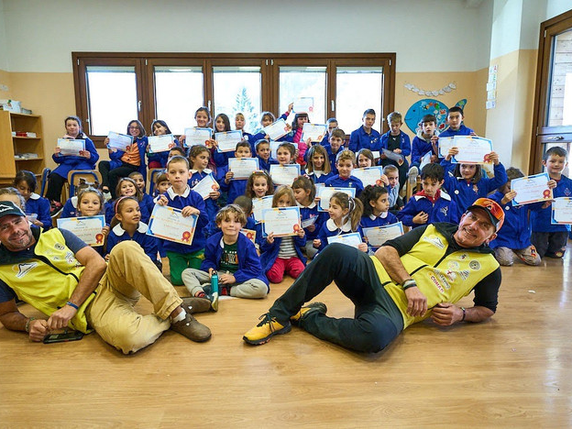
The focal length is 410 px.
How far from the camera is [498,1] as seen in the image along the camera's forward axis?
6173 millimetres

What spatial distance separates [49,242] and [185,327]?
2.88 ft

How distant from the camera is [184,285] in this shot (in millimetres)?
3208

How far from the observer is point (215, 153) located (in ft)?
16.4

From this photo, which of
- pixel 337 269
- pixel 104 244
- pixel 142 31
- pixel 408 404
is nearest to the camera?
pixel 408 404

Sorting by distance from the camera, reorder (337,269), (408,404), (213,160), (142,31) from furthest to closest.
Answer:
(142,31) > (213,160) > (337,269) > (408,404)

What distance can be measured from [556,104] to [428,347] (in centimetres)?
493

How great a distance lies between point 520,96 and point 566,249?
2.44 m

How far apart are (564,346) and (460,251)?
0.74 meters

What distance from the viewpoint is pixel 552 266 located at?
12.6ft

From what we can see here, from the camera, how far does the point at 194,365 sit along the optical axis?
6.57ft

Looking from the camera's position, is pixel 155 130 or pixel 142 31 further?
pixel 142 31

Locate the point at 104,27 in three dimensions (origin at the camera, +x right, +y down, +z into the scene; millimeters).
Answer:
(-3042, -3132, 6826)

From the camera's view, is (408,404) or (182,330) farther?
(182,330)

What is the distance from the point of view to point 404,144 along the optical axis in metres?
5.65

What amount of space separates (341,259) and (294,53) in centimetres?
591

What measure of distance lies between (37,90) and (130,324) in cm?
646

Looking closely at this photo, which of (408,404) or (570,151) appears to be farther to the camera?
(570,151)

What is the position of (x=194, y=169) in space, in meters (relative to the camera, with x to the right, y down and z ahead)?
(-0.93, -0.46, 4.16)

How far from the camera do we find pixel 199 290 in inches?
111

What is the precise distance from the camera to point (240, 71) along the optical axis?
7.20 meters

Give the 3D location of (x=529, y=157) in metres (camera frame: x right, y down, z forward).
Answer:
(3.43, -0.81, 5.84)

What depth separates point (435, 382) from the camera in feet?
6.10
